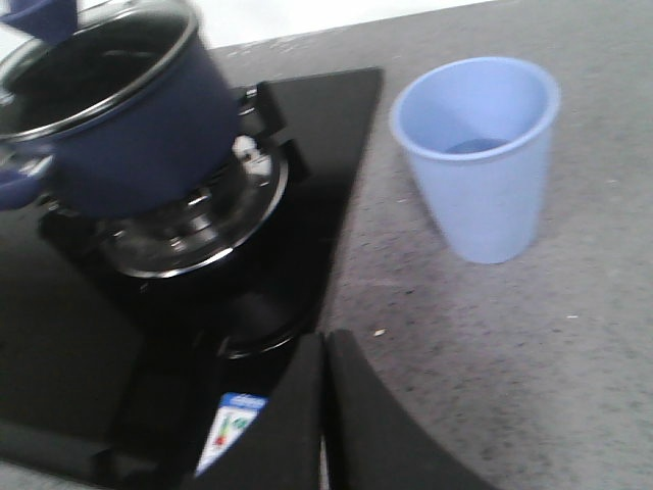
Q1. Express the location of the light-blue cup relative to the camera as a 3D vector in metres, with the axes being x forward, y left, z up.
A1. (0.306, -0.087, 0.068)

